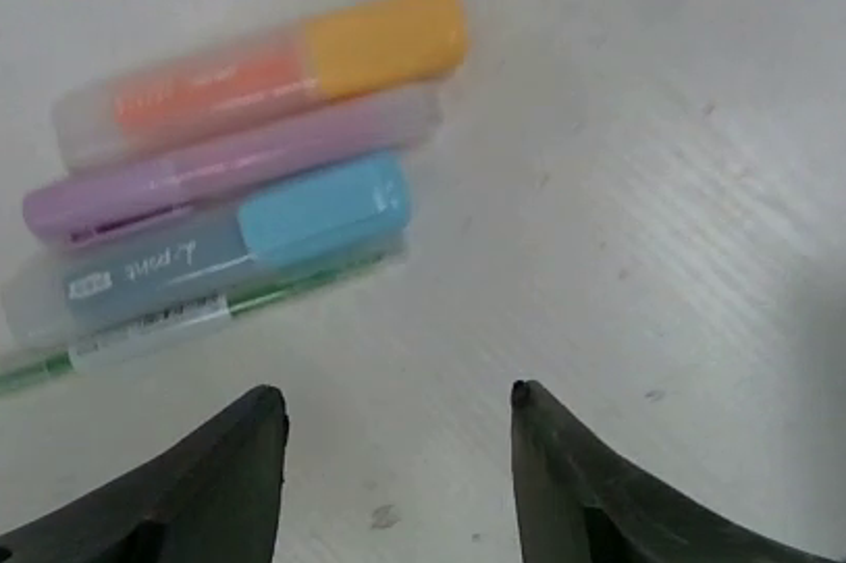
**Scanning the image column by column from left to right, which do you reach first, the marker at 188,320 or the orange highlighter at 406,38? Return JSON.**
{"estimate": "the marker"}

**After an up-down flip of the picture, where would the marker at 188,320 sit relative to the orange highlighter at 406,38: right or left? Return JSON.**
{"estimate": "left"}

